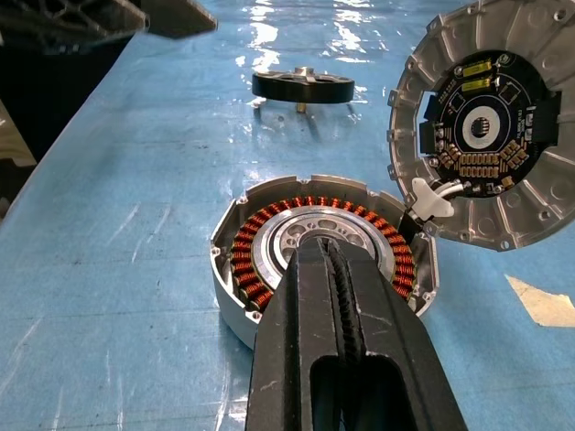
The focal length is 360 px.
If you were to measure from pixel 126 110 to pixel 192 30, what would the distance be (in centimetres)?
12.4

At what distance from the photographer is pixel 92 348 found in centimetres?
15.3

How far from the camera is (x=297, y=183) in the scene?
189 mm

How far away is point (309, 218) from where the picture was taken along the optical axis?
0.170 m

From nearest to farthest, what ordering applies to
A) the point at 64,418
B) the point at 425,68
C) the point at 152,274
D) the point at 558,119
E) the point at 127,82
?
the point at 558,119
the point at 64,418
the point at 425,68
the point at 152,274
the point at 127,82

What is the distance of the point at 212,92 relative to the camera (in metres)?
0.341

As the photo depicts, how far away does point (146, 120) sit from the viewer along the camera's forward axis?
0.978ft

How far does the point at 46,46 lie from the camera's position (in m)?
0.166

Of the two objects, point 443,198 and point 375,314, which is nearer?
point 375,314

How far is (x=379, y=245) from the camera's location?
0.159 meters

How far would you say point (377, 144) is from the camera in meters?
0.278

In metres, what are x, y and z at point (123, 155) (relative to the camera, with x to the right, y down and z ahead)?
(-0.119, -0.044, 0.260)

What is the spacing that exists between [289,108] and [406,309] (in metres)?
0.275

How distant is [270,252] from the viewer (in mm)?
153

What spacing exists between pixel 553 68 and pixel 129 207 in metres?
0.211

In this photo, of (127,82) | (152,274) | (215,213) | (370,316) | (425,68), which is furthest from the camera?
(127,82)

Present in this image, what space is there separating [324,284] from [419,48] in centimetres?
12.7

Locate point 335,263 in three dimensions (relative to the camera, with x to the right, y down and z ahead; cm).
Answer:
(1.1, 1.1, 8.3)

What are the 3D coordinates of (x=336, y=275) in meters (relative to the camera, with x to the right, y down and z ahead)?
(0.011, 0.013, 0.079)

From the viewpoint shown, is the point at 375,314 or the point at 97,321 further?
the point at 97,321

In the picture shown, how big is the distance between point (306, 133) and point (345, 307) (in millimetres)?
234

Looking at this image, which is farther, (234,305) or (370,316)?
(234,305)

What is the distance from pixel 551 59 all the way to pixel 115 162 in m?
0.247
